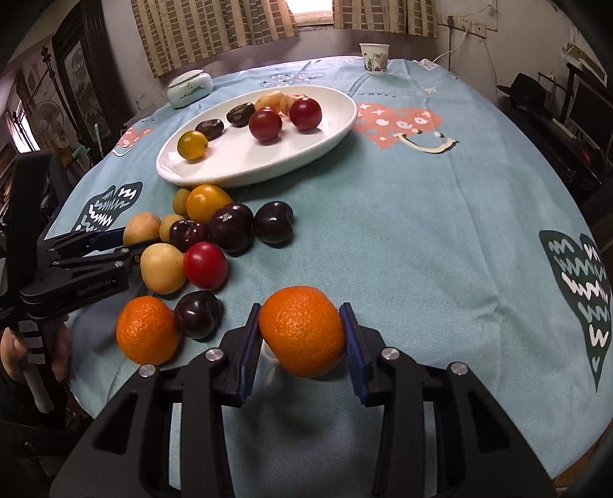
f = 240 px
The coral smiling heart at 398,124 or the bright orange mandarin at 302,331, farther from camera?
the coral smiling heart

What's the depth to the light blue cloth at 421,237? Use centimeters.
15.4 cm or so.

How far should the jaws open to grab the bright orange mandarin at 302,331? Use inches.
Close to 1.3 in.

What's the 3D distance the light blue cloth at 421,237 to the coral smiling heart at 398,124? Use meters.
I get 0.188 m.

